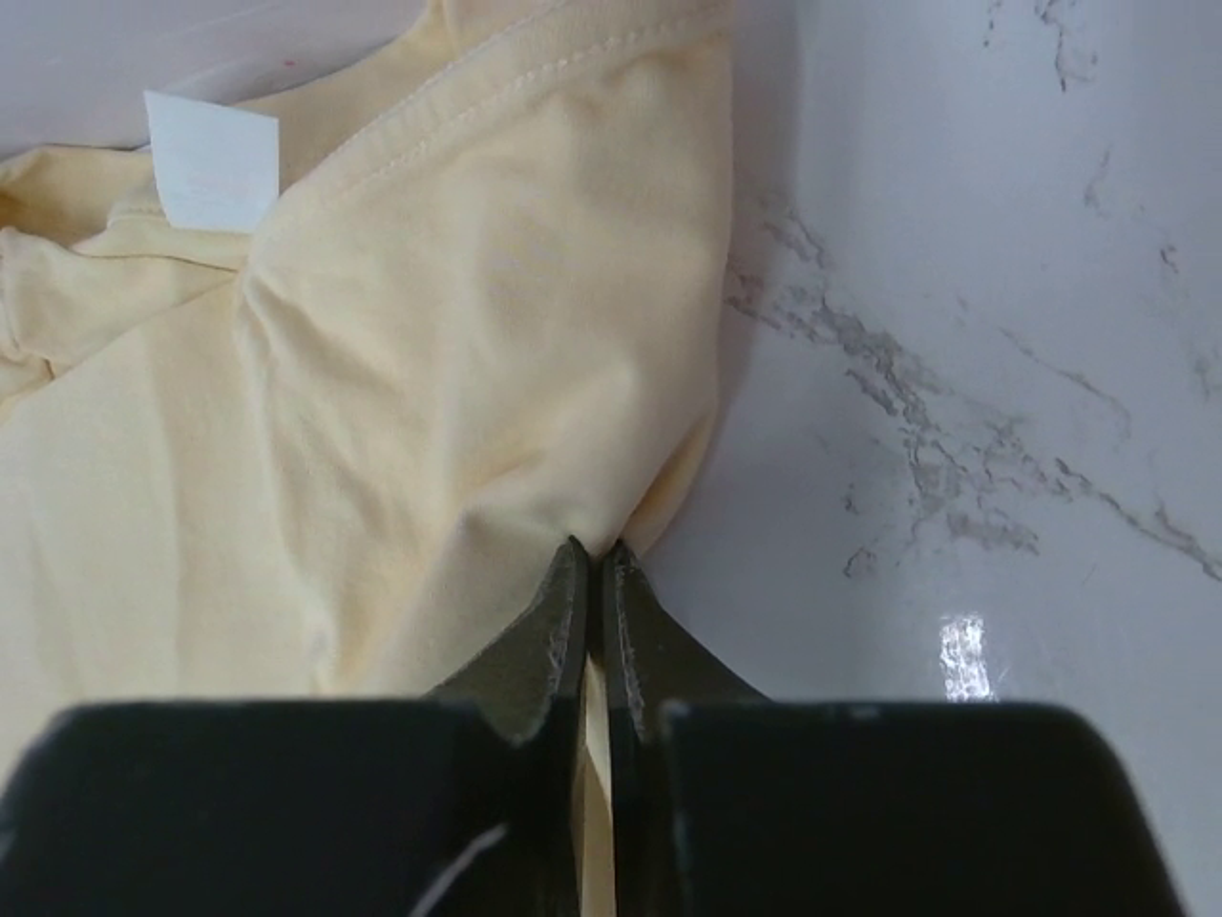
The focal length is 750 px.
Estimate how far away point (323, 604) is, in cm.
16.3
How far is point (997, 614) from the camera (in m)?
0.13
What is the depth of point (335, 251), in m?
0.15
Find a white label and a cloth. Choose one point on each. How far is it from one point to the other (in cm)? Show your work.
White label: at (214, 151), depth ≈ 15.1 cm
Cloth: at (308, 447), depth ≈ 16.3 cm
Offset in the image plane ≈ 6.2 cm
Depth offset = 16.3 - 15.1 = 1.2 cm
Straight-line distance = √(offset in the image plane² + depth offset²) = √(6.2² + 1.2²) = 6.3 cm
